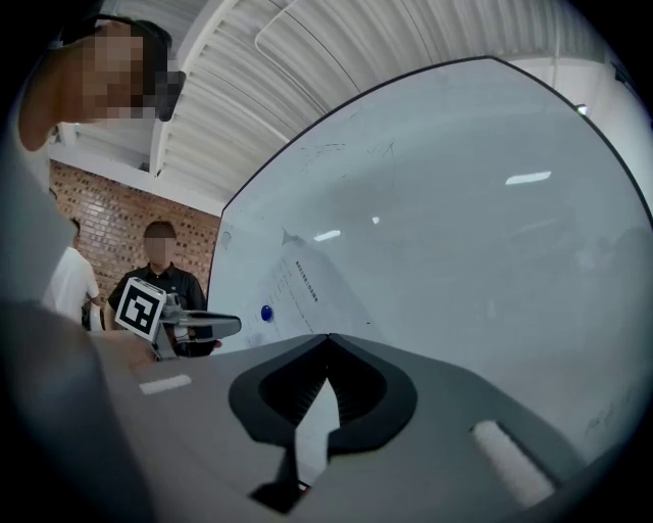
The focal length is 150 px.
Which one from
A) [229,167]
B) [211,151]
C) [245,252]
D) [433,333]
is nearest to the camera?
[433,333]

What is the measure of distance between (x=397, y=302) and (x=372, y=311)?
29 millimetres

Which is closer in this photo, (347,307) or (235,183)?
(347,307)

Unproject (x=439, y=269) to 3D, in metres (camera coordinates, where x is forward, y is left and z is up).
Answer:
(0.138, -0.114, -0.009)

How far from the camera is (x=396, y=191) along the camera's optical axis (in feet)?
0.607

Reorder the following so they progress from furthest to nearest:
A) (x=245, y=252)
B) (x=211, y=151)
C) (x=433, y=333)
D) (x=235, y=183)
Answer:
(x=235, y=183), (x=211, y=151), (x=245, y=252), (x=433, y=333)

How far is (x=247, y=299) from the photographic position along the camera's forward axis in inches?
12.96

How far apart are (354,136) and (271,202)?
248 mm

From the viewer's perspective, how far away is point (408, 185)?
176 millimetres

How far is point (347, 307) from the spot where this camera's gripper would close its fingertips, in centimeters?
8.6

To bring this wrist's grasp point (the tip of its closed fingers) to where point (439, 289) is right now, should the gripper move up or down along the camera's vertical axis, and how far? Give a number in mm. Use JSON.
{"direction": "up", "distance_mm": 24}

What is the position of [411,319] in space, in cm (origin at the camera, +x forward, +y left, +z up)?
(14.2, -8.6, -6.0)

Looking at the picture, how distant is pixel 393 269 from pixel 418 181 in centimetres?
12.0

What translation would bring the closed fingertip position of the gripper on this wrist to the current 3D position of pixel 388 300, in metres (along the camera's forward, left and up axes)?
(0.055, -0.073, 0.009)

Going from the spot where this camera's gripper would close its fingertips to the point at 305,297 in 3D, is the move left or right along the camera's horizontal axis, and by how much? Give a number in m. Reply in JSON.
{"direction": "left", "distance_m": 0.028}

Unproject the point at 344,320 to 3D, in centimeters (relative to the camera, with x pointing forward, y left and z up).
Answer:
(18.5, -2.0, -7.5)

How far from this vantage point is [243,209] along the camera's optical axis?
1.583ft

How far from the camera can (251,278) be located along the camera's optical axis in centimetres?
33.6

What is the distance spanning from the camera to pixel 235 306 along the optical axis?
14.16 inches

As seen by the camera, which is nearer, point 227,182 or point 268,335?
point 268,335

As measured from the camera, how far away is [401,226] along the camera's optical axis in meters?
0.172

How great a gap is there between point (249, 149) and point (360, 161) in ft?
5.944

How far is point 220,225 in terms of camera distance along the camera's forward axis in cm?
62.2

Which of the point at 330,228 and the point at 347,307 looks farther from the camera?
the point at 330,228

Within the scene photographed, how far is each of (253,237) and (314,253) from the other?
9.03 inches

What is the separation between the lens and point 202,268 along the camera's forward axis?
1455 millimetres

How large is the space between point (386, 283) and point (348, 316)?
0.201 feet
